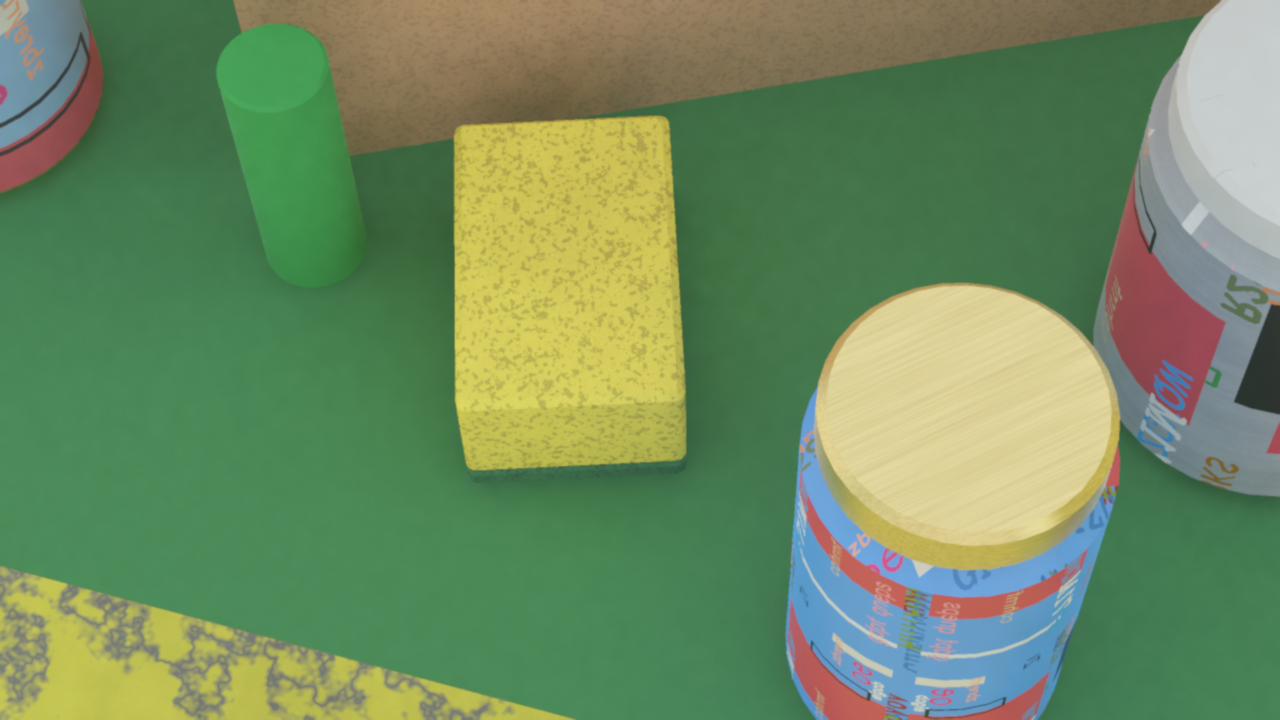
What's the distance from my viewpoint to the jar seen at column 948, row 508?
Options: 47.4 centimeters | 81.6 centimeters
47.4 centimeters
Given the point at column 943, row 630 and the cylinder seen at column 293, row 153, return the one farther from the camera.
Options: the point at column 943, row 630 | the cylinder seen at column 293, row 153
the cylinder seen at column 293, row 153
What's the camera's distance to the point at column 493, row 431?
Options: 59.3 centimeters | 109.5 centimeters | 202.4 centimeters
59.3 centimeters
